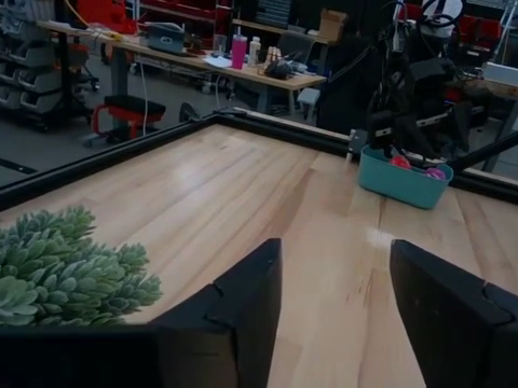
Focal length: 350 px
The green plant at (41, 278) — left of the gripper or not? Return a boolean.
True
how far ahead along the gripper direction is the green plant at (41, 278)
1.8 cm
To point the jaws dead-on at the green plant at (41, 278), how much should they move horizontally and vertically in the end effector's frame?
Left: 11.2 cm; down: 2.0 cm
